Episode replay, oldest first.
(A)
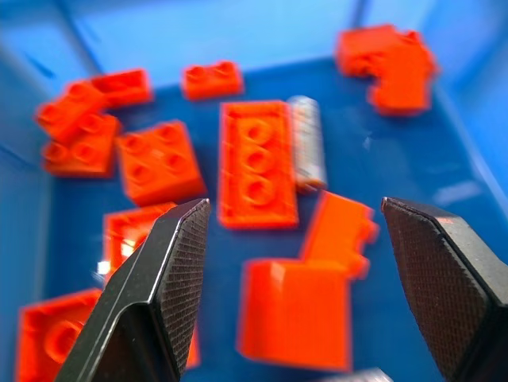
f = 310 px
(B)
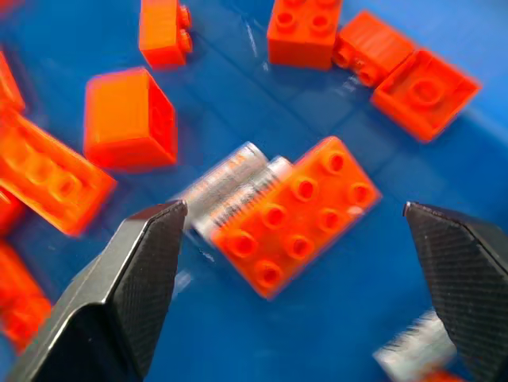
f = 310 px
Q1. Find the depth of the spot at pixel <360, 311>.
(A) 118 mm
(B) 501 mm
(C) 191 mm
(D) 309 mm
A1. (A)

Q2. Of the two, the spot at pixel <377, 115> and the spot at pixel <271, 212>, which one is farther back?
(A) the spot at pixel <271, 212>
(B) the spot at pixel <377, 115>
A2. (B)

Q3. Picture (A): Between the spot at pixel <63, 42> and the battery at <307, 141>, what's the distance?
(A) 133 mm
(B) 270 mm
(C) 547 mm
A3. (A)

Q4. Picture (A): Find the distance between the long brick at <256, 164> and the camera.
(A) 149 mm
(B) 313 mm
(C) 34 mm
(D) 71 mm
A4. (A)

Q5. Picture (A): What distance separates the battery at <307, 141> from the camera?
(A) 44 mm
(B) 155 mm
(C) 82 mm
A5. (B)

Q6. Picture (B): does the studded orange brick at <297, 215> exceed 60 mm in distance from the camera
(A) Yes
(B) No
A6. (A)

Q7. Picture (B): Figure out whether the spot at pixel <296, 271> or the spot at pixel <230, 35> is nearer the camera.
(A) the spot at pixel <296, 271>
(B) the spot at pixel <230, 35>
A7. (A)

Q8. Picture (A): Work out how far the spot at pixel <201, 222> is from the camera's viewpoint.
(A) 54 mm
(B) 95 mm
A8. (B)

